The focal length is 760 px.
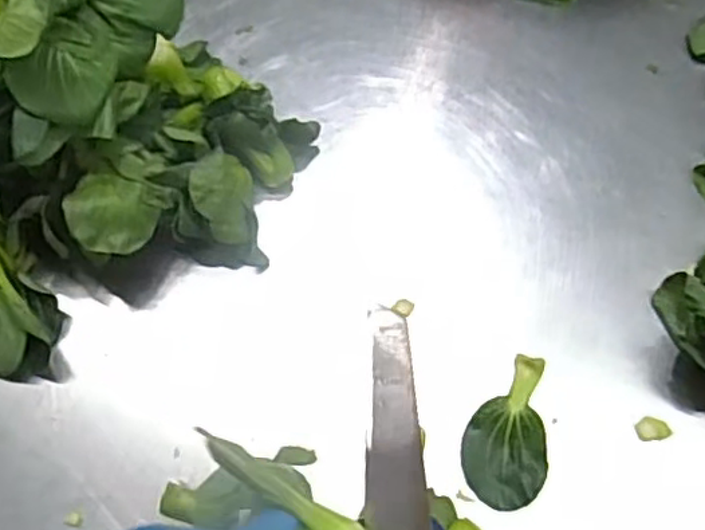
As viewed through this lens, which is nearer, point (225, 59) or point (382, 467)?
point (382, 467)

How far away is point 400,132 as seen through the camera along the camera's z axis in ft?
2.00

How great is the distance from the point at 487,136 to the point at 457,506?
0.28 metres

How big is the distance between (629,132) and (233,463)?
440mm

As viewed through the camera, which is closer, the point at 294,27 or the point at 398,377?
the point at 398,377

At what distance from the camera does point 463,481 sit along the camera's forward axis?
486mm

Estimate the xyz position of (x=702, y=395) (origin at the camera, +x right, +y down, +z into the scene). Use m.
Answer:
(0.243, 0.090, 0.511)

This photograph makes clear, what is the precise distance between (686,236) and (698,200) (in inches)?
1.37

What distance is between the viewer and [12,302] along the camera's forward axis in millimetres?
506

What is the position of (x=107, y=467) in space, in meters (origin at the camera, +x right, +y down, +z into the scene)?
(-0.155, 0.129, 0.492)

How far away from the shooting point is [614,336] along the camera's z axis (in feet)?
1.75

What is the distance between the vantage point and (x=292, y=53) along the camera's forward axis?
2.067 ft

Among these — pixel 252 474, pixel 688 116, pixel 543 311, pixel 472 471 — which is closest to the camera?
pixel 252 474

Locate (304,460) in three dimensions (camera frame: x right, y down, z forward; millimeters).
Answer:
(-30, 126, 491)

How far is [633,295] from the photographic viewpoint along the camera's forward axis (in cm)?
54.6

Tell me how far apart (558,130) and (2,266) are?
414mm

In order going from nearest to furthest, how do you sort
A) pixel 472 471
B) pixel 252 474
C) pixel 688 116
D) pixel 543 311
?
pixel 252 474 < pixel 472 471 < pixel 543 311 < pixel 688 116

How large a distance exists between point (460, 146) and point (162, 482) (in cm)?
32.7

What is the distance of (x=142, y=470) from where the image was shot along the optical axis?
1.614 ft

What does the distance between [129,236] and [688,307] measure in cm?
37.3

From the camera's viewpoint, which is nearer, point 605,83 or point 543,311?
point 543,311

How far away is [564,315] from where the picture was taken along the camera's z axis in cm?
53.6

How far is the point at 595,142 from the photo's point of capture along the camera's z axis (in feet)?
1.96
